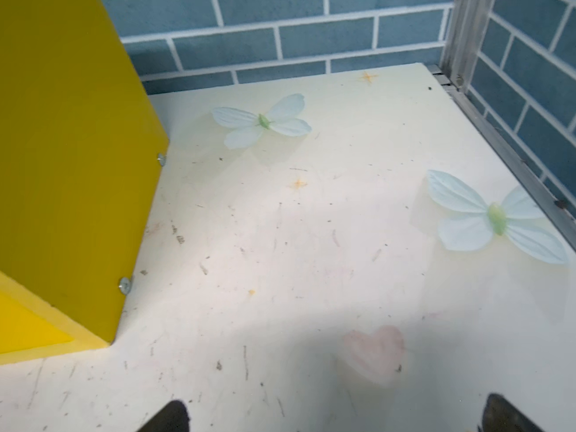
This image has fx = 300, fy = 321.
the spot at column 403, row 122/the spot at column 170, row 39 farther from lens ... the spot at column 170, row 39
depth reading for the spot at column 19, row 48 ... 16 centimetres
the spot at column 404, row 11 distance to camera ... 37 centimetres
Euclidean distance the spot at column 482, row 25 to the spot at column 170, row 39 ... 38 centimetres
